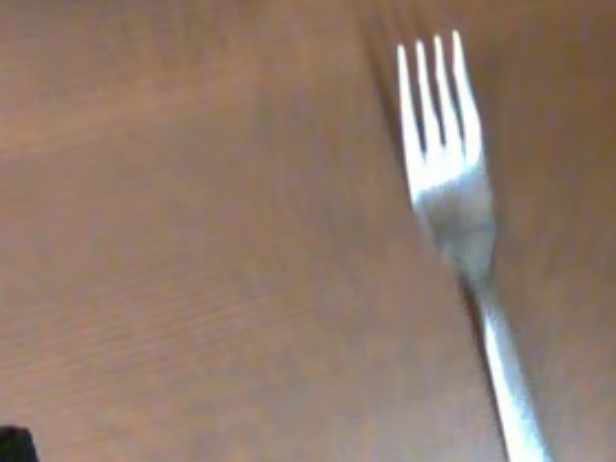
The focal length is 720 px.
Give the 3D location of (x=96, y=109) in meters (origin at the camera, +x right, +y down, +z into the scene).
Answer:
(-0.065, -0.038, 0.226)

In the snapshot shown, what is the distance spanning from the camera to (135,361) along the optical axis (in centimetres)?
22.5

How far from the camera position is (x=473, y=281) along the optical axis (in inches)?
8.98

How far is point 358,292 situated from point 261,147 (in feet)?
0.18

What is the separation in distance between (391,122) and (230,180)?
54mm

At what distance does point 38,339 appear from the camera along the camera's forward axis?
225mm

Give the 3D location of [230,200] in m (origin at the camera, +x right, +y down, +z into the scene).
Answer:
(-0.023, -0.010, 0.227)

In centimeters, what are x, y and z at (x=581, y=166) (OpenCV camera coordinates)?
(9.1, -2.1, 23.0)

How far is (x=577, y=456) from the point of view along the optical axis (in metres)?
0.23

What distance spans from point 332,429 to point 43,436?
0.09 metres

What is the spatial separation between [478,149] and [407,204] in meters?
0.03

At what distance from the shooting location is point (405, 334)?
0.746 ft

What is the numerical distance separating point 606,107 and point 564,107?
15mm

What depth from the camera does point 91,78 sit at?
226 millimetres

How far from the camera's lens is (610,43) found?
0.23 meters

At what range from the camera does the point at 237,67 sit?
0.746 feet

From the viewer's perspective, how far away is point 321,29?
0.23 m

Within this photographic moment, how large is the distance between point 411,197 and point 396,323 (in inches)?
1.59
